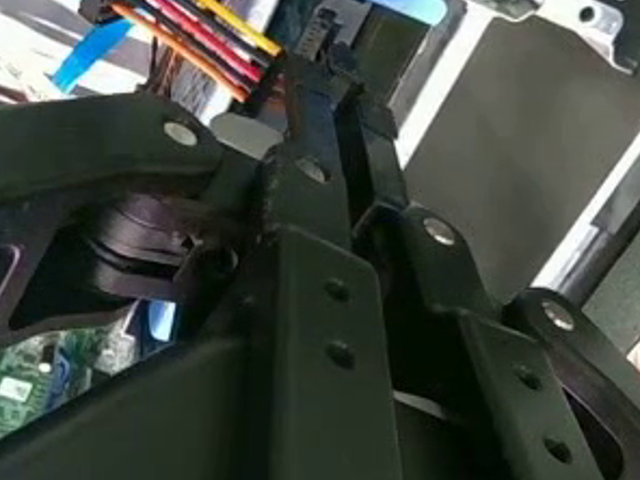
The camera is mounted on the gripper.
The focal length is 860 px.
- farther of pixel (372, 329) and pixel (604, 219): pixel (604, 219)
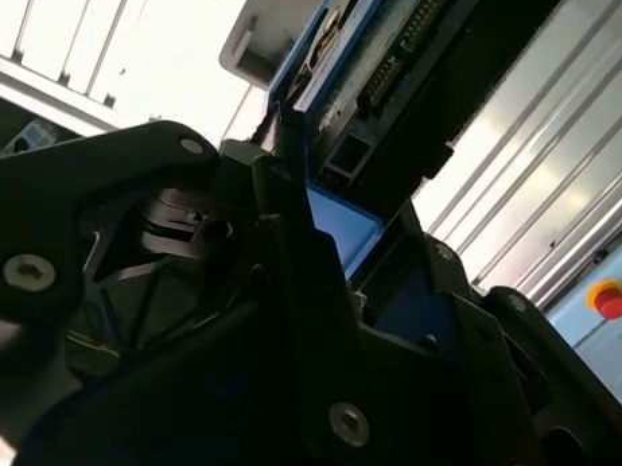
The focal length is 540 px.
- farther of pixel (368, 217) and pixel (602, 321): pixel (602, 321)
